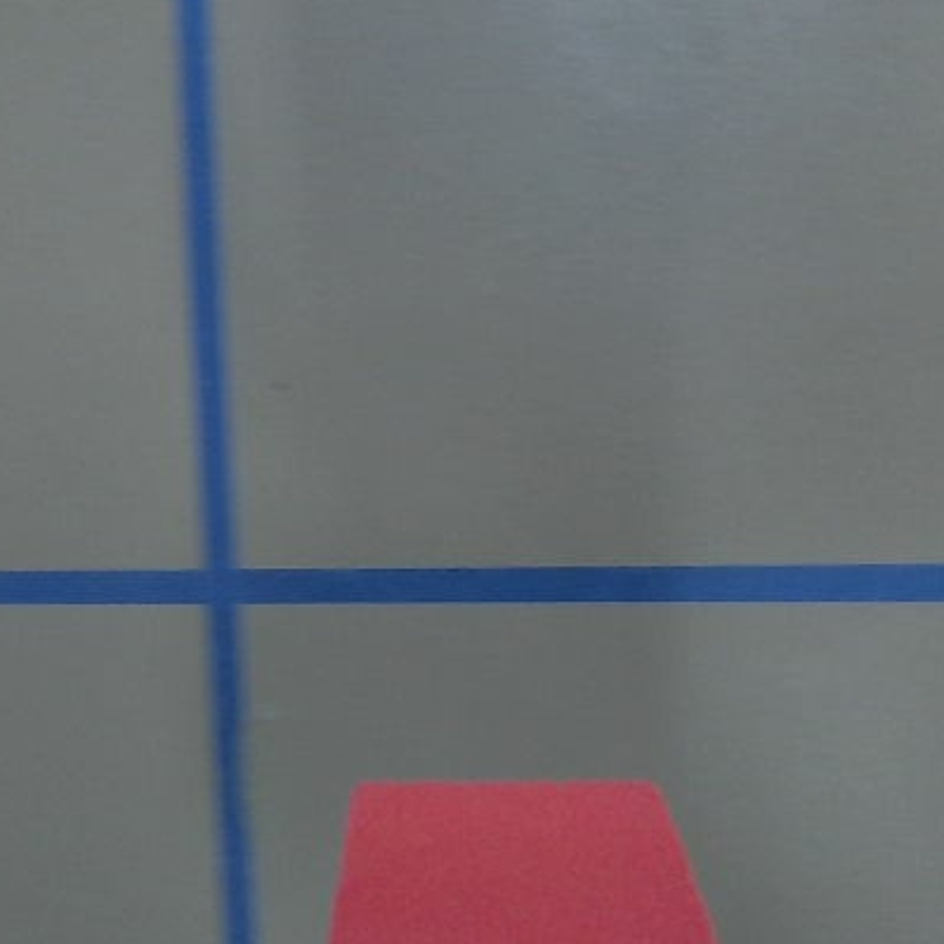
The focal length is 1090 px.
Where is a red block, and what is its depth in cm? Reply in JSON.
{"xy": [496, 902], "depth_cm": 13.8}
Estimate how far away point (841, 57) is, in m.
0.286
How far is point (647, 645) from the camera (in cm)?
30.0
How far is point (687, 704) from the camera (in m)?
0.299
